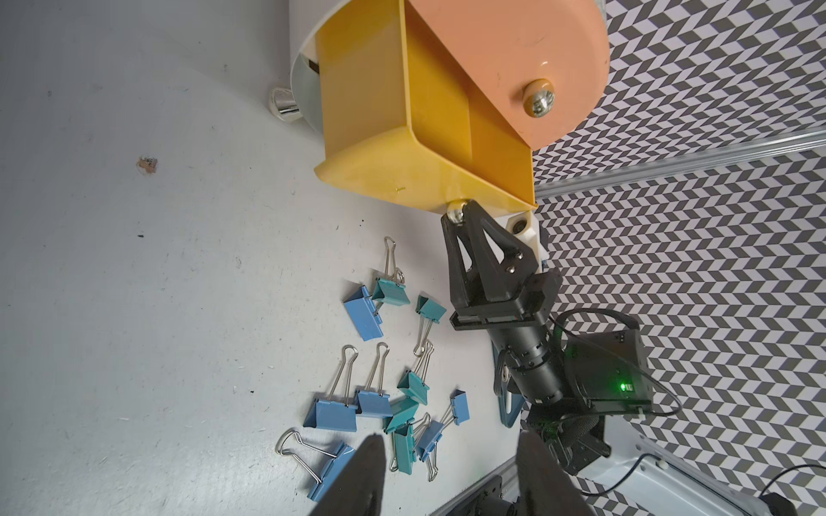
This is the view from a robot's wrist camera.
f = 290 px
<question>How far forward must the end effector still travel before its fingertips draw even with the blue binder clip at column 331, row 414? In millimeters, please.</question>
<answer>138 millimeters.</answer>
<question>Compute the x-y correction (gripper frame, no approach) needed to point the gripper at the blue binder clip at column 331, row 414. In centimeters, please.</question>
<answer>Left 10.6 centimeters / down 15.9 centimeters.</answer>
